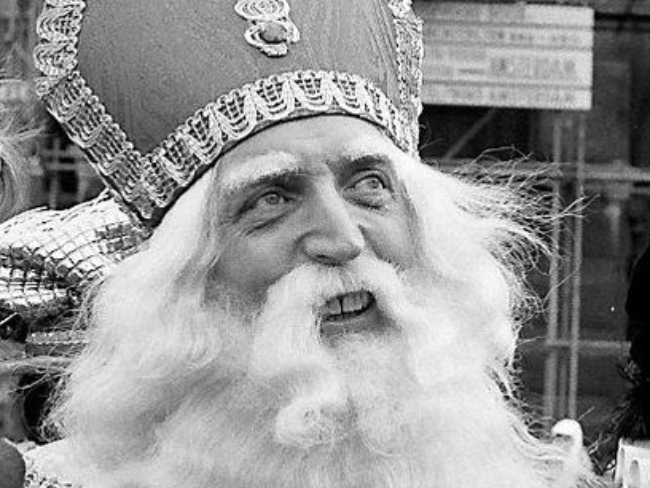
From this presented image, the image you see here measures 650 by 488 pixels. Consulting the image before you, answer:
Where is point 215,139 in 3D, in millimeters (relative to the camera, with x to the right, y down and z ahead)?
(-141, -135, 2697)

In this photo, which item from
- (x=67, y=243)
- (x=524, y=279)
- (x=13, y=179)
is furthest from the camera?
(x=67, y=243)

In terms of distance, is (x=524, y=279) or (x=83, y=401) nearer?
(x=83, y=401)

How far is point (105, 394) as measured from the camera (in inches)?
104

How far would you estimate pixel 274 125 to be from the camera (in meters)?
2.68

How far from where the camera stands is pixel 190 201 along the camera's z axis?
2678mm

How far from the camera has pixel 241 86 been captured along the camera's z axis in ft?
8.93

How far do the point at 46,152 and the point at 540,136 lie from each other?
3.13 metres

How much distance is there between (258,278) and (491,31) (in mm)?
10159

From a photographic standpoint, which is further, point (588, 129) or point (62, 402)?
point (588, 129)

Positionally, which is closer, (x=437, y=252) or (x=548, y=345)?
(x=437, y=252)

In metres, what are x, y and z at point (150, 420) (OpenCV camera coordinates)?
(-0.22, 0.22, 2.63)

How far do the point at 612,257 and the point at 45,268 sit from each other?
366 inches

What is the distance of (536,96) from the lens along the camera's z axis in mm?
12470

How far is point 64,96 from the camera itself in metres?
2.90

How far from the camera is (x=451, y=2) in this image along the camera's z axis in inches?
496

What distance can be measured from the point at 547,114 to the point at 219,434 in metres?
10.9

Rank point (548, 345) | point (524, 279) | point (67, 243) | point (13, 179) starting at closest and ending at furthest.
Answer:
point (13, 179)
point (524, 279)
point (67, 243)
point (548, 345)

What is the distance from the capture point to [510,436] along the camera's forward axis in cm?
269

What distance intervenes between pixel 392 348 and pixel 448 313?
4.7 inches

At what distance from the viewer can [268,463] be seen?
2.53 metres

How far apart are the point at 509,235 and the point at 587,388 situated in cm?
1032

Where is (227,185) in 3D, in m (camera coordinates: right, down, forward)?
(-0.12, -0.07, 2.61)
